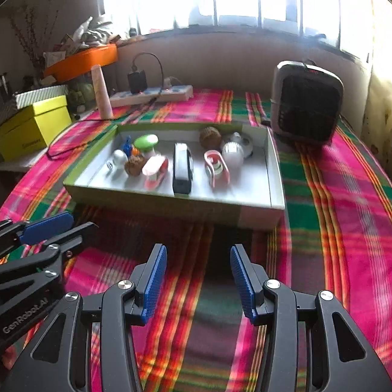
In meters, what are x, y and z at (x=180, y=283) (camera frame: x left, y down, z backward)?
(0.012, 0.071, -0.139)

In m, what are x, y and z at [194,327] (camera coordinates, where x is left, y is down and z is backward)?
(0.001, 0.098, -0.113)

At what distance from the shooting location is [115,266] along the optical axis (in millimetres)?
151

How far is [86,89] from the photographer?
46.6 centimetres

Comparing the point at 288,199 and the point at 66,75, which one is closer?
the point at 288,199

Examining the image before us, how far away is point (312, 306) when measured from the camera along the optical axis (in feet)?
0.20

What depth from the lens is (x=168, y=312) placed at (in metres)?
0.12

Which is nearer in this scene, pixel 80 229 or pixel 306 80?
pixel 80 229

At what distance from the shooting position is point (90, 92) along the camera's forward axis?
483mm

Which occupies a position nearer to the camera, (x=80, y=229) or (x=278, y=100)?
(x=80, y=229)

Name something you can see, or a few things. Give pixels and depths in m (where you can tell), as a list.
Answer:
- black block [182,169]: 0.191 m
- white bulb [232,152]: 0.211 m
- shallow green-and-white box [273,169]
- pink-white clip [154,167]: 0.201 m
- small heater [306,103]: 0.217 m

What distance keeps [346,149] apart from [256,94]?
30.7 cm

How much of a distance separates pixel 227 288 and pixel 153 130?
0.797 feet

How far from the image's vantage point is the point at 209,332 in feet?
0.36

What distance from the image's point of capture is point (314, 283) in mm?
125

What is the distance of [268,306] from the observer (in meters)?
0.07

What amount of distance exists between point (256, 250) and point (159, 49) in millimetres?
670

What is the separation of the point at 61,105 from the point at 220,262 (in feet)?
1.89
